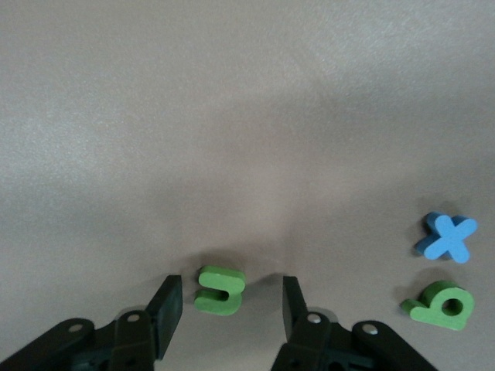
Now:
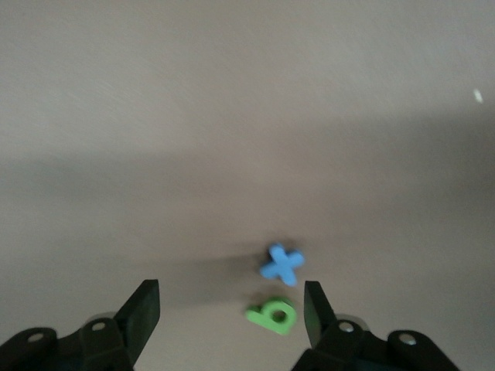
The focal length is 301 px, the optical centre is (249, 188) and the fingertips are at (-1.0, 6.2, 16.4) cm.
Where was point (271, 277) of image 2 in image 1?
[436, 256]
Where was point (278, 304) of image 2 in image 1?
[448, 291]
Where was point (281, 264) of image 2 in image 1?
[449, 237]
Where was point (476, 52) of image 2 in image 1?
out of view
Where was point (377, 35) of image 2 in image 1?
out of view
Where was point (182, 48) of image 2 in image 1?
out of view
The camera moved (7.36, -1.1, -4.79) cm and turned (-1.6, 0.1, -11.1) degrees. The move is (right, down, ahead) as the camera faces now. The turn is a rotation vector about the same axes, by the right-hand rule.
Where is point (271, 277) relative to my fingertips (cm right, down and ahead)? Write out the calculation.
Match in image 1: (436, 256)
Lens distortion: small
With the camera's turn undone = (436, 256) rotated by (1.6, -0.1, 11.1) degrees = (418, 281)
Disparity in x = 418 - 271 = 147 px
Pixels from centre = 418 - 249 = 169 px
Depth = (focal length * move right - pixels from centre * move ahead) / disparity = (301 * 7.36 - 169 * (-4.79)) / 147 = (2215.36 - (-809.51)) / 147 = 3024.87 / 147 = 20.6 cm
Right of the camera = (x - centre x) * depth / focal length = (271 - 249) * 20.6 / 301 = 1.5 cm
Down from the camera = (y - centre y) * depth / focal length = (277 - 188) * 20.6 / 301 = 6.1 cm
From the fingertips = (right, down, depth) - fingertips = (1.5, 6.1, 20.6) - (-1.0, 6.2, 16.4) = (2.5, -0.1, 4.2) cm
Is that point where the fingertips would close? no
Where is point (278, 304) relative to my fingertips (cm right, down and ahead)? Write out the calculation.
Match in image 1: (448, 291)
Lens distortion: small
With the camera's turn undone = (448, 291) rotated by (1.6, -0.1, 11.1) degrees = (423, 317)
Disparity in x = 423 - 278 = 145 px
Pixels from centre = 423 - 249 = 174 px
Depth = (focal length * move right - pixels from centre * move ahead) / disparity = (301 * 7.36 - 174 * (-4.79)) / 145 = (2215.36 - (-833.46)) / 145 = 3048.82 / 145 = 21.0 cm
Right of the camera = (x - centre x) * depth / focal length = (278 - 249) * 21.0 / 301 = 2.0 cm
Down from the camera = (y - centre y) * depth / focal length = (304 - 188) * 21.0 / 301 = 8.1 cm
From the fingertips = (right, down, depth) - fingertips = (2.0, 8.1, 21.0) - (-1.0, 6.2, 16.4) = (3.0, 1.9, 4.6) cm
Is that point where the fingertips would close? no
